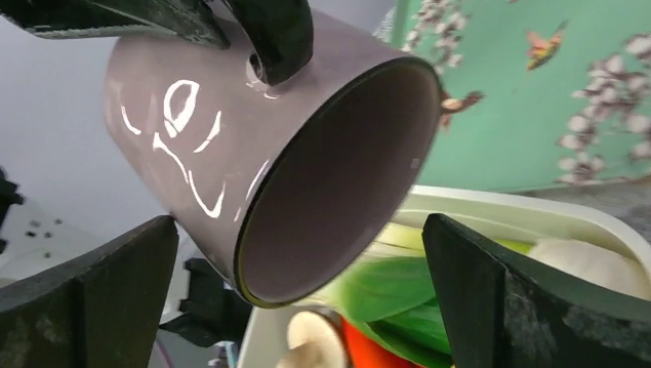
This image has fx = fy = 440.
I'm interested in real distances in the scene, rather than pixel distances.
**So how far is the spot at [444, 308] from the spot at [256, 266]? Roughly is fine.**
6 cm

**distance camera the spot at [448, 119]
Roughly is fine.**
49 cm

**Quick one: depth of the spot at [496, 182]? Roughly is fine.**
42 cm

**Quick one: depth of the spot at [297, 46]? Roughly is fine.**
10 cm

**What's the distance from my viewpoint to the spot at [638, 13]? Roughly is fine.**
38 cm

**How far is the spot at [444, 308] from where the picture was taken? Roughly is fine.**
13 cm

